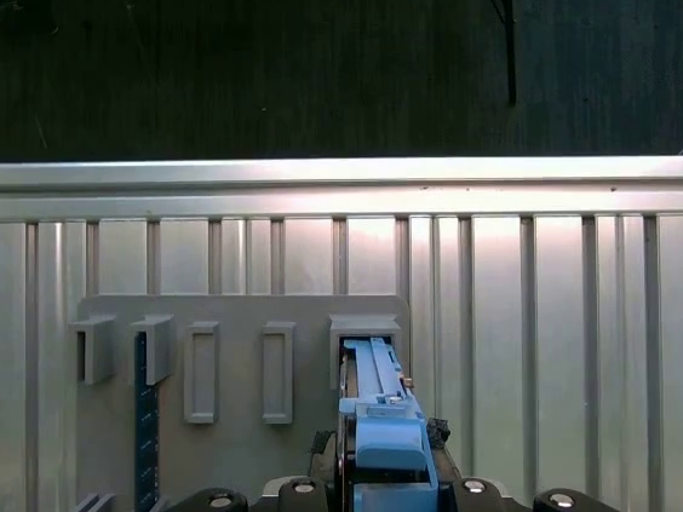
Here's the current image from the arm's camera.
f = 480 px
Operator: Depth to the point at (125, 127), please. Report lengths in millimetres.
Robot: Around 1131 mm
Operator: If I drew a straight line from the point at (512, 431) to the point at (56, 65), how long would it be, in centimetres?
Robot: Around 127.8 cm
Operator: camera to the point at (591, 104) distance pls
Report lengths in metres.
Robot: Around 1.110 m
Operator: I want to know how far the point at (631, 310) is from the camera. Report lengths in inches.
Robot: Around 11.8 in
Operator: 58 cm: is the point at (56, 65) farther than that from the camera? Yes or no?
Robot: Yes
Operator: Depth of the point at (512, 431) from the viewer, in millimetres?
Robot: Around 302 mm
